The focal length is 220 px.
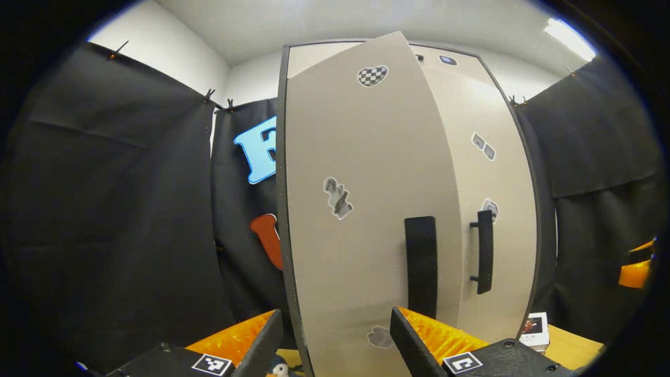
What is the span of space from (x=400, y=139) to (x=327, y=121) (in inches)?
4.47

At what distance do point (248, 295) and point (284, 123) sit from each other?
90.0cm

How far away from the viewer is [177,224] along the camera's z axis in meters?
0.65

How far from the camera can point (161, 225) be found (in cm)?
57.9

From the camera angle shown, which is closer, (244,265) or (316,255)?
(316,255)

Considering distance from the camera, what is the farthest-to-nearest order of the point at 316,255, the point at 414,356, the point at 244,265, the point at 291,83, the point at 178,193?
the point at 244,265 → the point at 178,193 → the point at 291,83 → the point at 316,255 → the point at 414,356

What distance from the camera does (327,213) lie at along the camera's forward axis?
0.973ft

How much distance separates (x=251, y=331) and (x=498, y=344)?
13.2cm

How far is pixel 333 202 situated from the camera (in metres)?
0.29

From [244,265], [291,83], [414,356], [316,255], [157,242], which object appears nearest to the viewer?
[414,356]

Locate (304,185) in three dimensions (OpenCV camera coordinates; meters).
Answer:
(-0.044, -0.006, 0.317)

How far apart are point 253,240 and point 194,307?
0.43m

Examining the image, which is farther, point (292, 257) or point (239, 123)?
point (239, 123)

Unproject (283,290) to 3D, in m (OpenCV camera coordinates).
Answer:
(-0.238, 0.510, 0.876)

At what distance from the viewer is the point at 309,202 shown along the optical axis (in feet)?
1.02

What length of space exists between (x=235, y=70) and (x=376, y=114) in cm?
207.1

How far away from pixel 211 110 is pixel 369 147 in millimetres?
961

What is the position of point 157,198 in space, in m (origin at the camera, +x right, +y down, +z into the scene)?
(-0.610, 0.013, 0.582)

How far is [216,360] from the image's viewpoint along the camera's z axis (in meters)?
0.05

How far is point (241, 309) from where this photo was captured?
0.84 m

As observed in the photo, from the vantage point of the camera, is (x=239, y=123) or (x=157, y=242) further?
(x=239, y=123)

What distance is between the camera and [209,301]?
26.61 inches

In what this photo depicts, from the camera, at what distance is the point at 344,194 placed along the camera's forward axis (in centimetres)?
29.0
